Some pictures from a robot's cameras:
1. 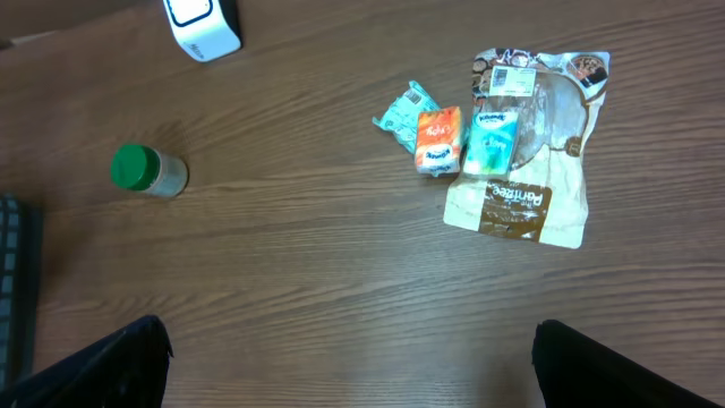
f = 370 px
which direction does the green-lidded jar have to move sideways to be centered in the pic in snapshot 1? Right.
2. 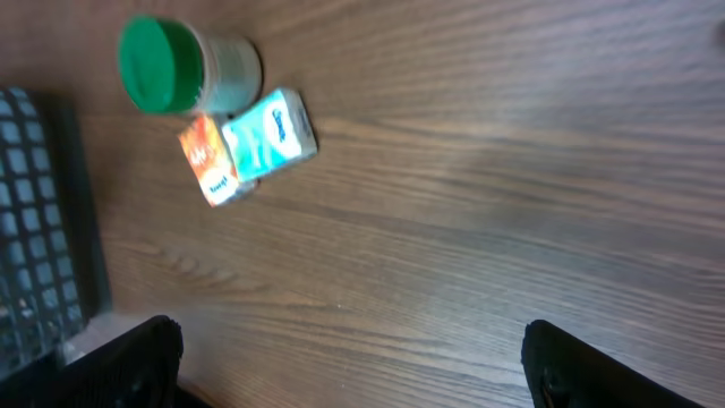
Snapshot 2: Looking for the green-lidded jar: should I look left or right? Left.
